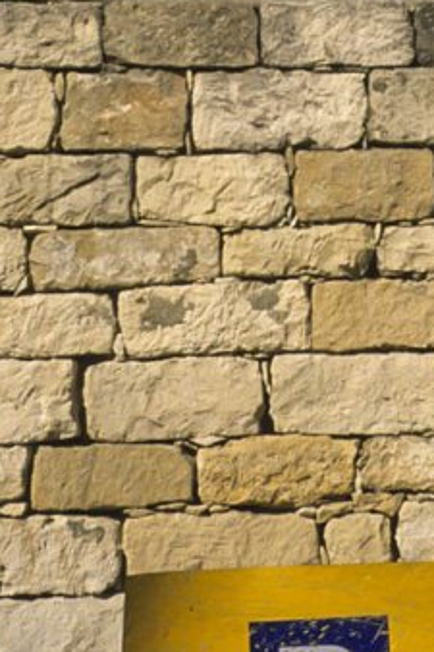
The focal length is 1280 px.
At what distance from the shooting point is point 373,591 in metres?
3.51

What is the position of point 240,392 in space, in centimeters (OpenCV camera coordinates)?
(6, 18, 357)

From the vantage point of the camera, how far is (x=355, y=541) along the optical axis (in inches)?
139

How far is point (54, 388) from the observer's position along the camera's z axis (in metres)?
3.58

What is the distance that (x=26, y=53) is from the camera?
3638 millimetres

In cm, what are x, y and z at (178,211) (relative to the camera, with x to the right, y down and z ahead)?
(-11, -32, 360)

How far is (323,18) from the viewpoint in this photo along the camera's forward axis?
361cm

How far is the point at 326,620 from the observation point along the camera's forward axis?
3495mm

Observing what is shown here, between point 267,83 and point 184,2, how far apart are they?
33cm

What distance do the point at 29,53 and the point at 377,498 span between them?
159 cm

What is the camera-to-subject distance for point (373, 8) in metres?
3.62

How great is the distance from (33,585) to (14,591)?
0.05 metres

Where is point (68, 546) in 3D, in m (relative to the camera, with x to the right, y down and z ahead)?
(-0.40, 0.60, 3.56)

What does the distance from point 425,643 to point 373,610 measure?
17 cm

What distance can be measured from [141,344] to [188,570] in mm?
626

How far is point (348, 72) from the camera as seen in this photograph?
11.9ft

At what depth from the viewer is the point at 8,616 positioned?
3555 millimetres

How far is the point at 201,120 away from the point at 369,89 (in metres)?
0.49
